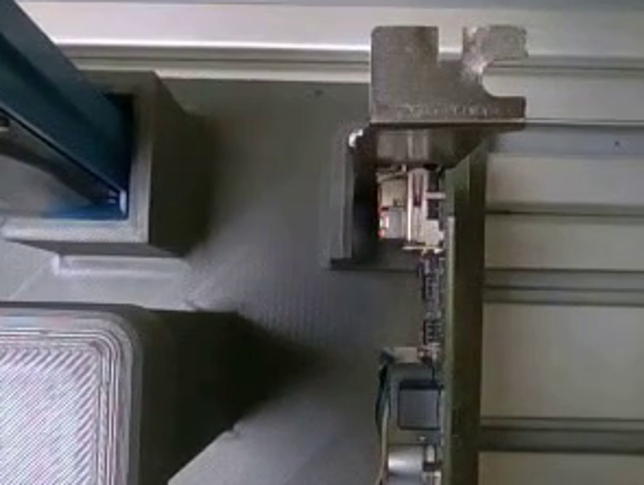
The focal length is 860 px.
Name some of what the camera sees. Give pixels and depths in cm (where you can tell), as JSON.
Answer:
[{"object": "translucent white block", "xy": [7, 448], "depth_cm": 8.3}, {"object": "gpu", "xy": [450, 341]}]

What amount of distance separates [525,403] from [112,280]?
11.4 cm

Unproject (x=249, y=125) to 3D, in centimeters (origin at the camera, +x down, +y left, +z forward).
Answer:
(-3.1, 1.9, 23.2)

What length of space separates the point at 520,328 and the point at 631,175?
51mm

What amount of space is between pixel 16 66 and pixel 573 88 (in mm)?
155

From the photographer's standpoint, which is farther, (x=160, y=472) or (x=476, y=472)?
(x=476, y=472)

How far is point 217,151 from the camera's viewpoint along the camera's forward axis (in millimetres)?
231

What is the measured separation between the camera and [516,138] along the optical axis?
234 millimetres

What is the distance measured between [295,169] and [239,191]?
1.6 cm

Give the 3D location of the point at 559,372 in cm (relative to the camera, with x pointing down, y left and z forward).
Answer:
(3.5, -6.4, 22.8)

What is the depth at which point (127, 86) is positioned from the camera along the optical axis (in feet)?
0.632

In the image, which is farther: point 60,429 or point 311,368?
point 311,368

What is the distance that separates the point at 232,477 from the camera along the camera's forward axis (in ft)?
0.730

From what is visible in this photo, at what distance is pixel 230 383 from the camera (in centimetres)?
22.0

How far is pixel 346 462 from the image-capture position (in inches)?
8.75

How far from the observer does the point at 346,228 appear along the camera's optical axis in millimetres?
188

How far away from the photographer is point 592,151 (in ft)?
0.764
